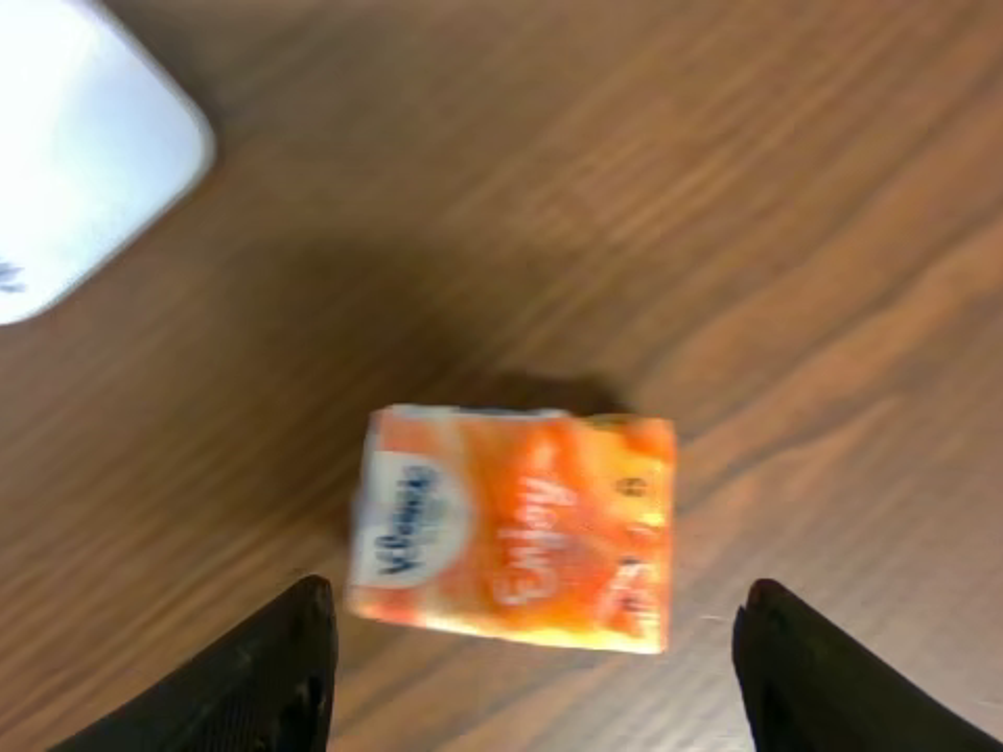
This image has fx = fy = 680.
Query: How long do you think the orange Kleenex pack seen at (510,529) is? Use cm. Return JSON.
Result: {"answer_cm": 7.3}
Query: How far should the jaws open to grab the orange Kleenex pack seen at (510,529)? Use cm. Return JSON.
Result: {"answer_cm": 5.1}
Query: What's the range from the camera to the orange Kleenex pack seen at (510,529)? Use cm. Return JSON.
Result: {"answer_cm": 15.2}
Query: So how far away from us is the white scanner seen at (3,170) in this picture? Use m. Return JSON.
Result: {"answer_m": 0.154}
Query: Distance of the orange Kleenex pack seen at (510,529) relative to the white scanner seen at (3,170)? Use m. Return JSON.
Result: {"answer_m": 0.143}
